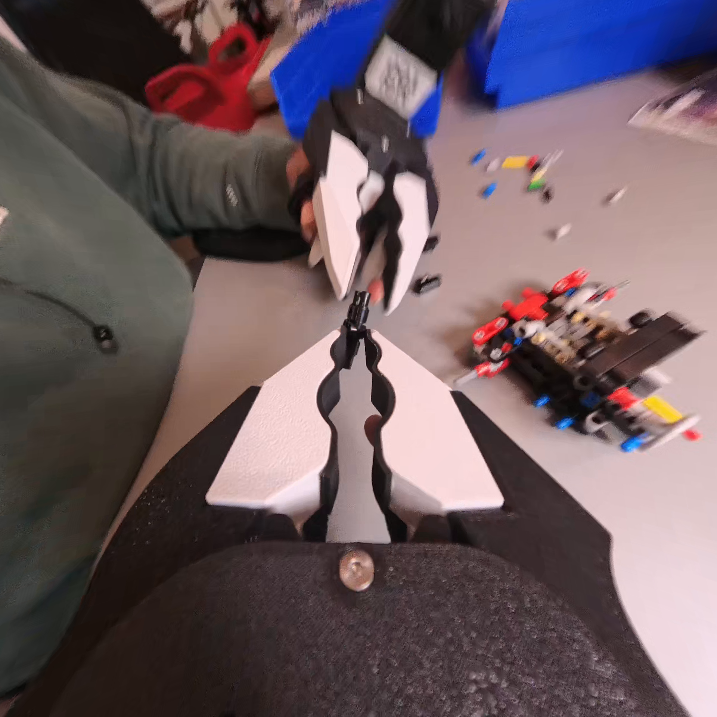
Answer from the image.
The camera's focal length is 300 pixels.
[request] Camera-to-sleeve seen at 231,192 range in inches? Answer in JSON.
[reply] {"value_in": 12.6}
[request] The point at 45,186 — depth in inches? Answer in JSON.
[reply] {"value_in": 9.5}
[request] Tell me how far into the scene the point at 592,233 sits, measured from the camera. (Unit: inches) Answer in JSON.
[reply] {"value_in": 9.6}
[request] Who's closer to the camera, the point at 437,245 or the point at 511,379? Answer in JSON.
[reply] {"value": "point at 511,379"}
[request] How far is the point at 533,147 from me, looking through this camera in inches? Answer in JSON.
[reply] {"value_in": 12.9}
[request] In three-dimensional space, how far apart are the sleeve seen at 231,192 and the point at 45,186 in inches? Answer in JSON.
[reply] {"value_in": 5.7}
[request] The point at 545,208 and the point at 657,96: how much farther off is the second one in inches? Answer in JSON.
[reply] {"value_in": 2.0}
